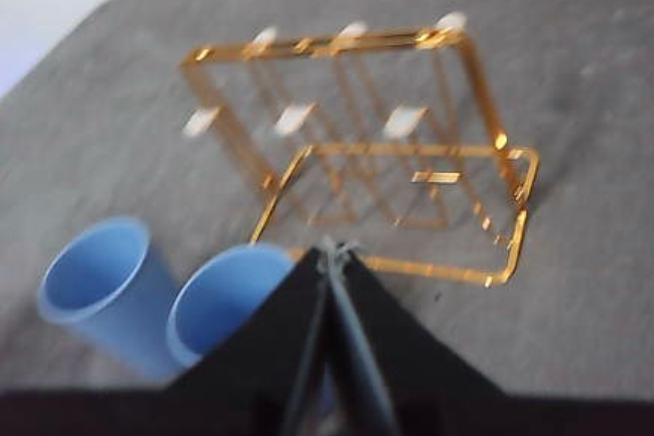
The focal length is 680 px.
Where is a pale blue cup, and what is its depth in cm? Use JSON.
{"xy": [229, 287], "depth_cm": 44.2}
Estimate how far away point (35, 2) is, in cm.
122.7
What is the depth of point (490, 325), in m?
0.444
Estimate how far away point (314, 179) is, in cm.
61.5
